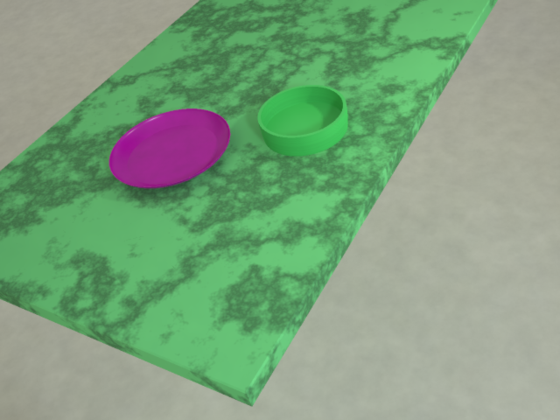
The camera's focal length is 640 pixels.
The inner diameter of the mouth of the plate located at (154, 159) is 20 cm.
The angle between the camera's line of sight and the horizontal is 42 deg.
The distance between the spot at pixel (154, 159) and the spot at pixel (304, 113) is 25 cm.
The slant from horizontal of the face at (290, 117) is 0 deg.
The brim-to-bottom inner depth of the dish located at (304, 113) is 3 cm.
